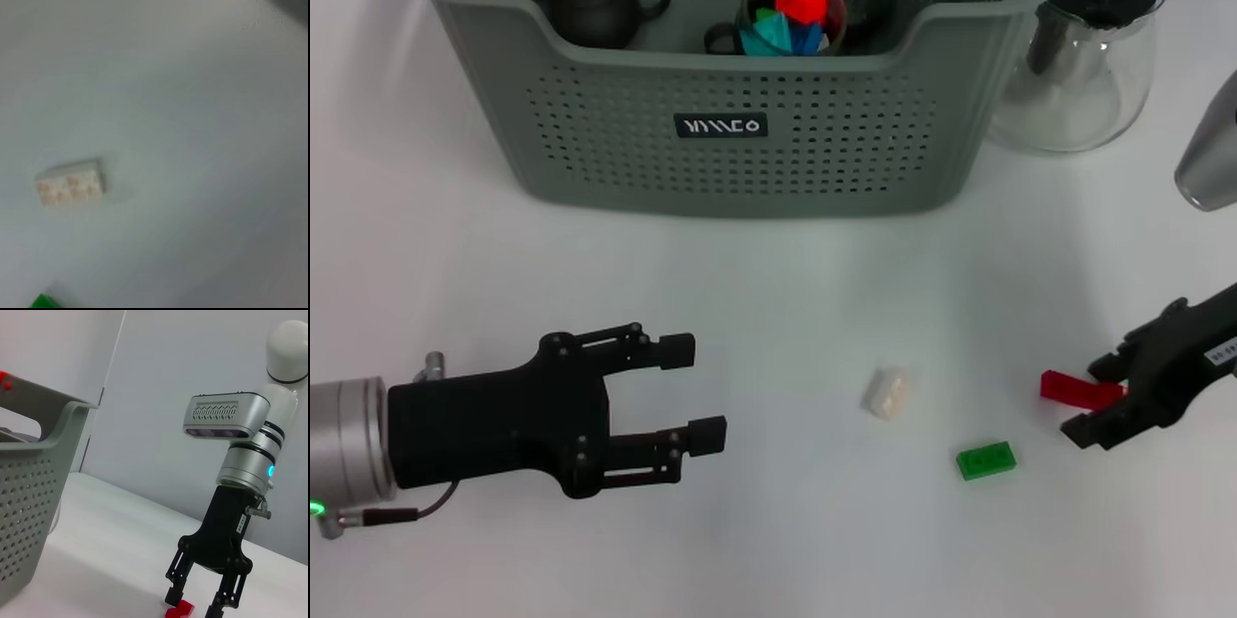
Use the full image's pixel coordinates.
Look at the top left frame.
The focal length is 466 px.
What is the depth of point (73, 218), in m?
0.237
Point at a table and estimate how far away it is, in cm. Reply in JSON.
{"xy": [187, 155], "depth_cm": 23.4}
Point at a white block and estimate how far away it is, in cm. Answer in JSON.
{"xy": [71, 184], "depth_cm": 23.4}
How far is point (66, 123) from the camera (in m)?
0.258
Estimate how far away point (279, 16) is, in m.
0.249
